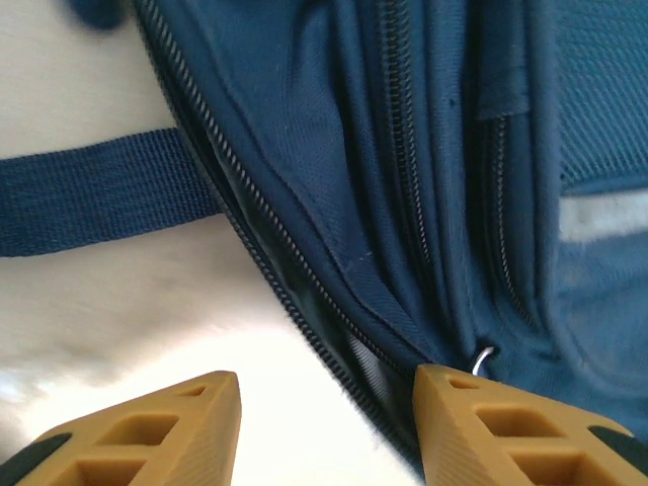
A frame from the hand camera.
the spot at x=468, y=430 vs the spot at x=495, y=184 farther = the spot at x=495, y=184
lens-to-spot at x=551, y=222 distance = 9.4 centimeters
depth reading for the spot at x=180, y=378 = 11.5 centimeters
Euclidean the spot at x=281, y=116–the spot at x=468, y=430 = 7.0 centimeters
lens-to-spot at x=422, y=388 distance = 8.5 centimeters
the spot at x=321, y=250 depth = 9.0 centimeters
